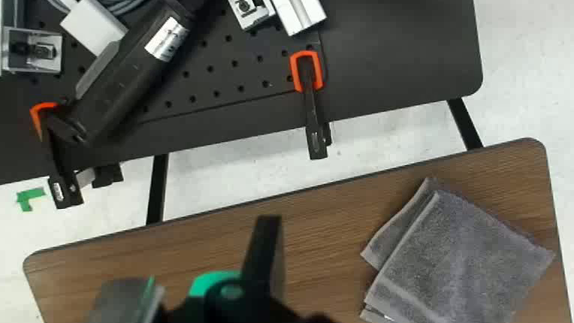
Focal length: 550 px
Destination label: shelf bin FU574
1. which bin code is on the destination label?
Bin FU574
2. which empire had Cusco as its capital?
Cusco was the capital of the Inca Empire.
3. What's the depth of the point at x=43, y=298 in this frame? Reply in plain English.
The distance from the camera to the point at x=43, y=298 is 71.8 centimeters.
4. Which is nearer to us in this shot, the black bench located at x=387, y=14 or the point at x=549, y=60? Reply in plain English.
Looking at the black bench located at x=387, y=14 and the point at x=549, y=60, the camera sits closer to the black bench located at x=387, y=14.
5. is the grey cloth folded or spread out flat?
Folded
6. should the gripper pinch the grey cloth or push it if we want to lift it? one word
Pinch
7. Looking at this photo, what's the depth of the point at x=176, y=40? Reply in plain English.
Along the camera's viewing axis, the point at x=176, y=40 is 60.0 centimeters out.
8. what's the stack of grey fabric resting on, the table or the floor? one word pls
Table
